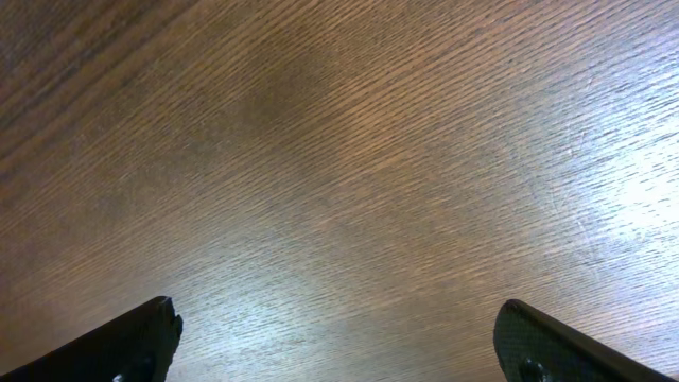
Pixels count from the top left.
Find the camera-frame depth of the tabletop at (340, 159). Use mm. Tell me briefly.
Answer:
I'd estimate 173 mm.
